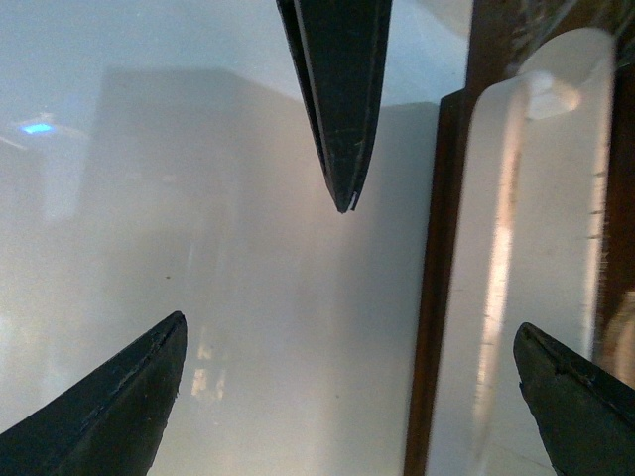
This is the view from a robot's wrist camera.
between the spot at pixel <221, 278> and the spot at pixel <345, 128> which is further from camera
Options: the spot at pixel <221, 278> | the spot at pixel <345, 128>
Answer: the spot at pixel <221, 278>
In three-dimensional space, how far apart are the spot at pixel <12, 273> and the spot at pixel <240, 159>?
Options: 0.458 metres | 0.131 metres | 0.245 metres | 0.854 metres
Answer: 0.131 metres
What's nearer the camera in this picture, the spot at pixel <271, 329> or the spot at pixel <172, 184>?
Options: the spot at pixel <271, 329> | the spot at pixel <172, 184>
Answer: the spot at pixel <172, 184>
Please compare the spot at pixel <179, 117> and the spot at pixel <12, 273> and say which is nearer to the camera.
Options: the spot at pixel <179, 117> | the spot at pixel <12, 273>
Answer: the spot at pixel <12, 273>
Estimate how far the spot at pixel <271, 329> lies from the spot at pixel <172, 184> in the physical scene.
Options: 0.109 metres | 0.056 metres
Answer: 0.109 metres
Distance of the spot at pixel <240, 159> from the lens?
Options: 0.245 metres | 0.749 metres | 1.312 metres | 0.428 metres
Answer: 0.245 metres
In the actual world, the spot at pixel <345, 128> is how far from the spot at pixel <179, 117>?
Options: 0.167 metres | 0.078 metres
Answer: 0.167 metres
